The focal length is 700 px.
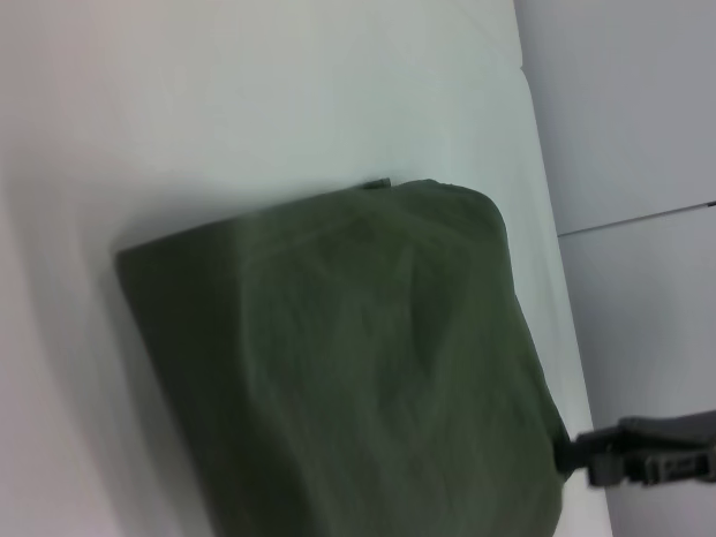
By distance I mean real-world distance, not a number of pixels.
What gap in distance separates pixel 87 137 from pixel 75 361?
0.074 meters

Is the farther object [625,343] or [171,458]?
[625,343]

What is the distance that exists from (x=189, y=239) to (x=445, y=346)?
15.6 cm

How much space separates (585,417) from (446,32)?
426 mm

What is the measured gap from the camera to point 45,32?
0.740 ft

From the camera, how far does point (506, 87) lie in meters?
0.730

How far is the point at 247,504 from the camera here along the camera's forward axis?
0.237m

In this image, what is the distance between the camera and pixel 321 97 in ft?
1.239

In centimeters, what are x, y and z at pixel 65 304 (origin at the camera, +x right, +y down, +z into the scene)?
(-8.8, 1.1, 21.2)

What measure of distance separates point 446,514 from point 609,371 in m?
0.541

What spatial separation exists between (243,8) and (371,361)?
17.3cm

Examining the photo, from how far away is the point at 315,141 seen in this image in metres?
0.362

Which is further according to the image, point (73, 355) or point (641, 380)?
point (641, 380)

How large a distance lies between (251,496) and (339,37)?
0.274 metres

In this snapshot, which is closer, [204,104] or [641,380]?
[204,104]

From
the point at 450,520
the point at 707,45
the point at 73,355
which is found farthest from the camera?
the point at 707,45

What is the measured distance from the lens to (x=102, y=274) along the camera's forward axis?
0.742ft

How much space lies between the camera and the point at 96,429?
0.213 meters

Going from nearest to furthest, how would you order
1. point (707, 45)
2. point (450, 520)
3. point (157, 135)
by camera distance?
1. point (157, 135)
2. point (450, 520)
3. point (707, 45)

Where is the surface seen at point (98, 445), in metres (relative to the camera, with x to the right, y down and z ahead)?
(-0.078, 0.053, 0.213)

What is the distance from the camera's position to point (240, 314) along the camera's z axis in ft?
0.790

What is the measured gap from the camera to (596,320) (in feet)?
2.655

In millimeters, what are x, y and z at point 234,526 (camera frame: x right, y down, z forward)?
(-42, 88, 241)
